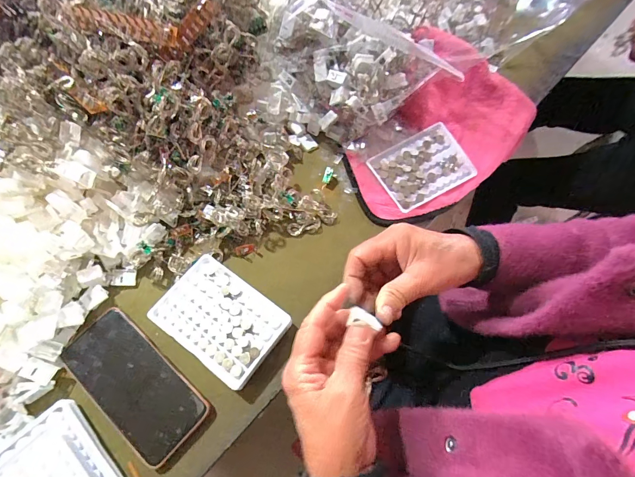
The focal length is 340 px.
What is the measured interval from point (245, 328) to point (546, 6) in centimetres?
71.1

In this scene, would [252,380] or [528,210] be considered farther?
[528,210]

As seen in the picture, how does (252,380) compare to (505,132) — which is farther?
(505,132)

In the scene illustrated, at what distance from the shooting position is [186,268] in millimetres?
391

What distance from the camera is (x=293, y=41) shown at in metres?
0.46

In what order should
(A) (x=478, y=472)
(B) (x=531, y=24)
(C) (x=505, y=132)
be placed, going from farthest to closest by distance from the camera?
(B) (x=531, y=24)
(C) (x=505, y=132)
(A) (x=478, y=472)

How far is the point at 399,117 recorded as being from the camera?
0.51m

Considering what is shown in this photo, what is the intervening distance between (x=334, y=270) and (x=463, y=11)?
0.53m

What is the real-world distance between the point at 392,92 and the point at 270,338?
0.35 metres

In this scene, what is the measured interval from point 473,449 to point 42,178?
47.2 cm

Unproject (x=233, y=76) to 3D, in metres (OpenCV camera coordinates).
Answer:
(-0.119, -0.226, 0.484)

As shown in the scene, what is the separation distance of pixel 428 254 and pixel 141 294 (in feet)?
1.09

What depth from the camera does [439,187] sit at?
0.47m

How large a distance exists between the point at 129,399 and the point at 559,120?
1194 millimetres

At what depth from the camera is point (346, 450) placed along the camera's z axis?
0.736 feet

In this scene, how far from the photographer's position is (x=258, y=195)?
0.43 metres

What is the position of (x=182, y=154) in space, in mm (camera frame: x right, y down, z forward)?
(-165, -101, 409)

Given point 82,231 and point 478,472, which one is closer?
point 478,472

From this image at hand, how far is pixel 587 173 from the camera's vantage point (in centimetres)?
85.5

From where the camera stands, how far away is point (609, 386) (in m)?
0.21

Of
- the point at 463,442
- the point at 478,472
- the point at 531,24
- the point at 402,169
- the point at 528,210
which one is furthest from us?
the point at 528,210

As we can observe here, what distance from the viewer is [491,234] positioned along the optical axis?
322mm

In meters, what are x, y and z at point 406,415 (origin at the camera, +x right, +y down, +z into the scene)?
(0.083, 0.166, 0.307)
